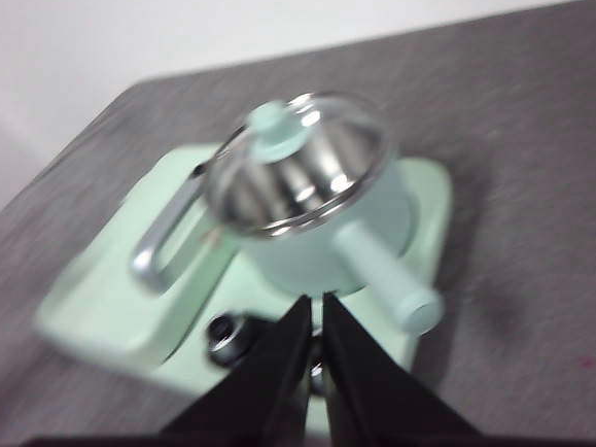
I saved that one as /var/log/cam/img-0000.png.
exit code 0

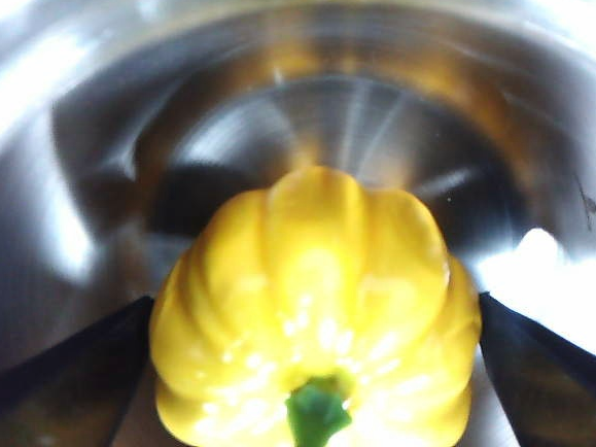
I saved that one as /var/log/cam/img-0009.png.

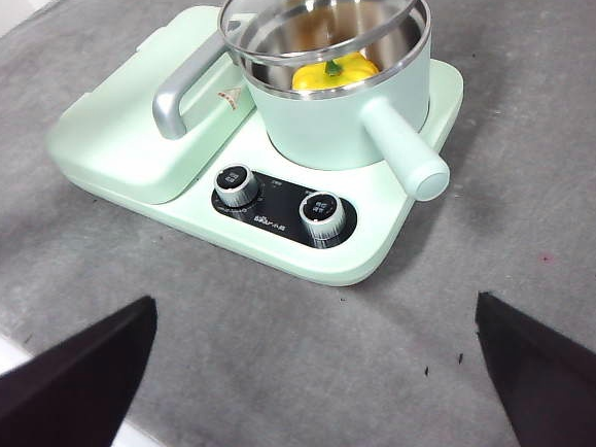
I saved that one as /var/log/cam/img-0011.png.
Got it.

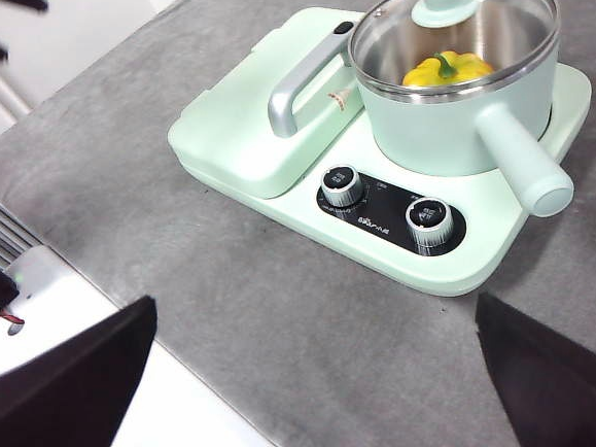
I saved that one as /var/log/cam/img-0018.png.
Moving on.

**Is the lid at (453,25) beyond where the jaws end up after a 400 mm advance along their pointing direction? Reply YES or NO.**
NO.

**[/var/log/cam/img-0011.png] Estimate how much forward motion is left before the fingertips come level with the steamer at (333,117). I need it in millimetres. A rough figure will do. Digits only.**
242

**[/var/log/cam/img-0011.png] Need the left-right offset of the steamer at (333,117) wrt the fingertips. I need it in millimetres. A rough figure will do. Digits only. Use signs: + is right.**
13

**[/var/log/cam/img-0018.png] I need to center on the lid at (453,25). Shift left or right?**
right

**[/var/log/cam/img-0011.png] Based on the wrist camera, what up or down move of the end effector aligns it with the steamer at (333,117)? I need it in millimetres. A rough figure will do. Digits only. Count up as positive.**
3

